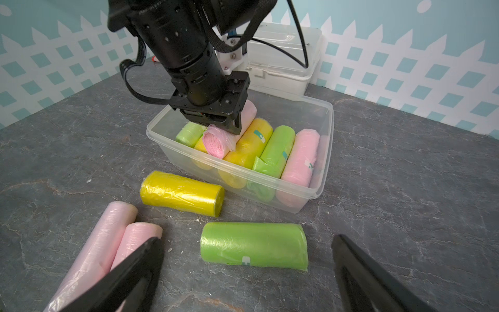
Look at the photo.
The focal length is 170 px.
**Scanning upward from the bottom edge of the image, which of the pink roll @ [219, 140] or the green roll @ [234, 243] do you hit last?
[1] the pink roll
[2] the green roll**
1

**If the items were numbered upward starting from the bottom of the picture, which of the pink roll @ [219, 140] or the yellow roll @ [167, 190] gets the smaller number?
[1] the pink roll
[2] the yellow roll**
2

